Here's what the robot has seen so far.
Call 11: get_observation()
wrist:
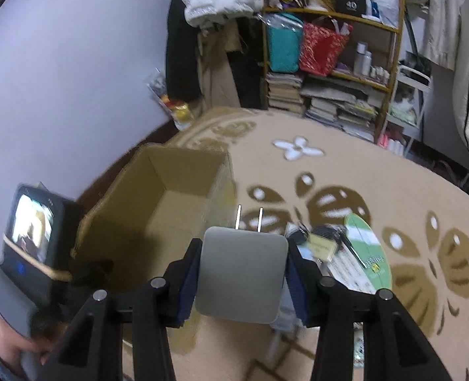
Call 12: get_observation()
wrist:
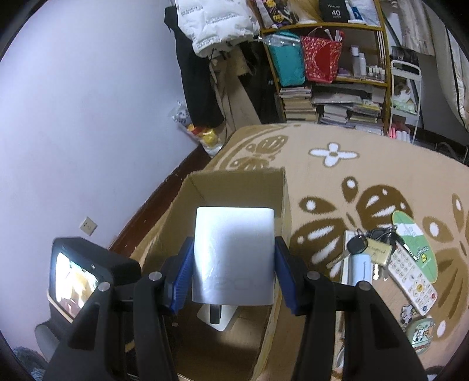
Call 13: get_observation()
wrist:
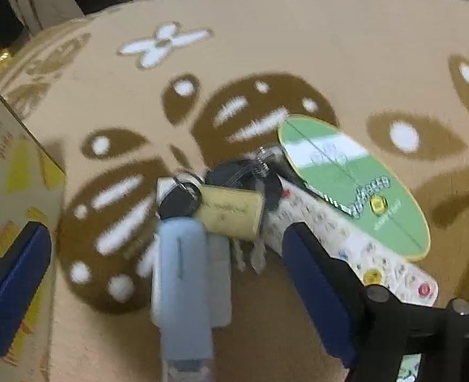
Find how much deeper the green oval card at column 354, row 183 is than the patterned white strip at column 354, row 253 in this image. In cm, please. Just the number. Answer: 3.0
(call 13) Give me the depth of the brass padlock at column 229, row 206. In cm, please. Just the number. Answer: 20.8
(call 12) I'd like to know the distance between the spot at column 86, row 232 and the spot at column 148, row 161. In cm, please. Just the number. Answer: 59.8
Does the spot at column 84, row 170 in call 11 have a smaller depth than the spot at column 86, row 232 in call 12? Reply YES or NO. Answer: NO
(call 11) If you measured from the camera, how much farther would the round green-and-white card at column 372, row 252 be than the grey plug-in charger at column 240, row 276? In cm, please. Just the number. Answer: 14.2
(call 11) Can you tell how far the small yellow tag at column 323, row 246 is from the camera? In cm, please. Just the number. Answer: 25.3
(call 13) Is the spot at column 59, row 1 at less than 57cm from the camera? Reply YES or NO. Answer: NO
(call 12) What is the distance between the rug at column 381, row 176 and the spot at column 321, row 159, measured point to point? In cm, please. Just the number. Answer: 13.6
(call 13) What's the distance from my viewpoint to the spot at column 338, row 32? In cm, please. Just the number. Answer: 31.7
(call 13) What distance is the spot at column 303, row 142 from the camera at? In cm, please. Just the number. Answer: 24.2
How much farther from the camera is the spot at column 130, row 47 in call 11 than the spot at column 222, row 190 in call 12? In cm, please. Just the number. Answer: 53.6
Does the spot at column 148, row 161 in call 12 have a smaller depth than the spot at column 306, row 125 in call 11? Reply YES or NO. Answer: NO
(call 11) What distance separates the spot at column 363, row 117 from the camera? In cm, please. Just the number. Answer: 91.1
